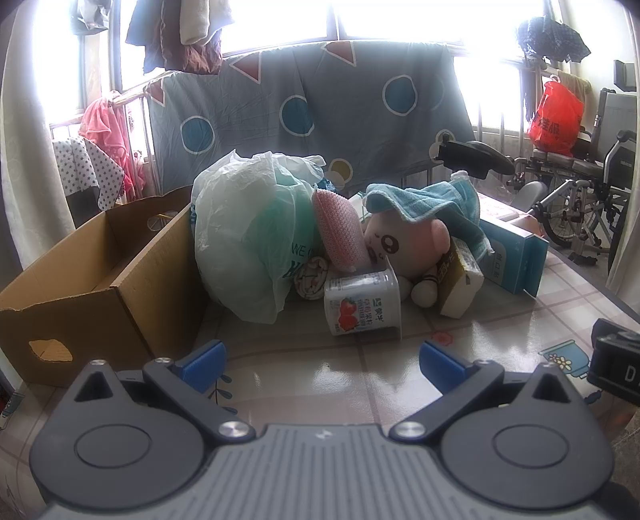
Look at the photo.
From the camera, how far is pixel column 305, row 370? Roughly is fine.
244 mm
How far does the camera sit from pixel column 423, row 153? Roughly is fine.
1447 mm
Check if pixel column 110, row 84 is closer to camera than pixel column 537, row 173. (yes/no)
No
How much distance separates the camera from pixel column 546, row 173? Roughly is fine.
1076 mm
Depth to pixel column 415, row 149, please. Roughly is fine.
1445 mm
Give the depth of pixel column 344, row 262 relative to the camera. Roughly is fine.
291 mm
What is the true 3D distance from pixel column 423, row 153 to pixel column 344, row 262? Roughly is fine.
1423 mm
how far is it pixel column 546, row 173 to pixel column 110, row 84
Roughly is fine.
2873 mm
